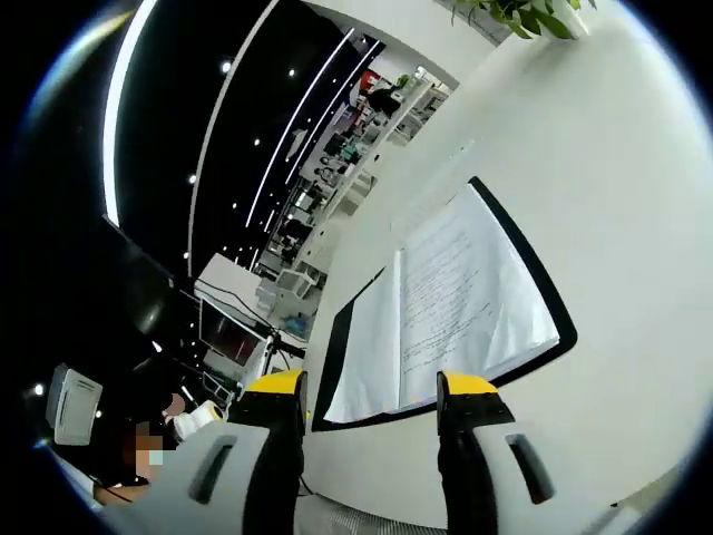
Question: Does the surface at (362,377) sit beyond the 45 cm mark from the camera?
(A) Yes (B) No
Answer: B

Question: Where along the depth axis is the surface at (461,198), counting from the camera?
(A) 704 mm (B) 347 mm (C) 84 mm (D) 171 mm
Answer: B

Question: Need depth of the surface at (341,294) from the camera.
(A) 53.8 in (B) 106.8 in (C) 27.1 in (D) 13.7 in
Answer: C

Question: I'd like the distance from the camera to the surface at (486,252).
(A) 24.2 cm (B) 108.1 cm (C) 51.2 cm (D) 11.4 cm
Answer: A

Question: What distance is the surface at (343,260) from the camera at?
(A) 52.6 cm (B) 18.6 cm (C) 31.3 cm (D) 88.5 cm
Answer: D

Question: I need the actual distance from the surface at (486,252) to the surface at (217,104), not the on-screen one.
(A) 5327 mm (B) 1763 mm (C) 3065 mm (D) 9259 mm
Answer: C

